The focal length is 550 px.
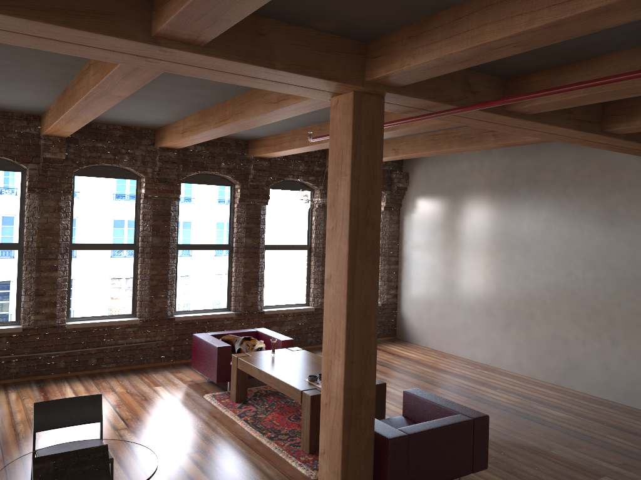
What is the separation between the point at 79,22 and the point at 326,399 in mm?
2943

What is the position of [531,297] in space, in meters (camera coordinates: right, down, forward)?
(3.05, 1.21, 8.04)

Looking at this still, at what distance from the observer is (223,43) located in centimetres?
325

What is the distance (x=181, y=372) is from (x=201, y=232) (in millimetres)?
2115

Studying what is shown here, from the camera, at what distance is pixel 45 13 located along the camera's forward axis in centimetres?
274

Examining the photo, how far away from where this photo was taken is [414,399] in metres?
5.05

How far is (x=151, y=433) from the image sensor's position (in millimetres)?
5473

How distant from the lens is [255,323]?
883cm

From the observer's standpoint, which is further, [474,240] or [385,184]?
[385,184]

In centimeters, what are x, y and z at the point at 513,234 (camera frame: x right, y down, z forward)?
(290, 31, 833)

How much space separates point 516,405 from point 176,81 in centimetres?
535

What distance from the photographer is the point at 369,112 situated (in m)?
4.01

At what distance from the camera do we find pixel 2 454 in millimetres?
4899

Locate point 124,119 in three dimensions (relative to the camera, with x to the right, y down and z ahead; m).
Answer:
(-2.53, -1.23, 7.14)

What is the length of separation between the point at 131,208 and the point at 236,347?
2580 mm

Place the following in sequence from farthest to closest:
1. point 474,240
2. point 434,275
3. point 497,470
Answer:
point 434,275 → point 474,240 → point 497,470

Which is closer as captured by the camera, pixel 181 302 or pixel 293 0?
pixel 293 0

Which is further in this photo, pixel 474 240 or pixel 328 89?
pixel 474 240

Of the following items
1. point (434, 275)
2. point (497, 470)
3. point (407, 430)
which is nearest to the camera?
point (407, 430)

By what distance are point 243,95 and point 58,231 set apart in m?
3.51

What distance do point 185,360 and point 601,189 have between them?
626cm

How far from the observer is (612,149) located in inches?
250

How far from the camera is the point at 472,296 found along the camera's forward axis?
895 centimetres
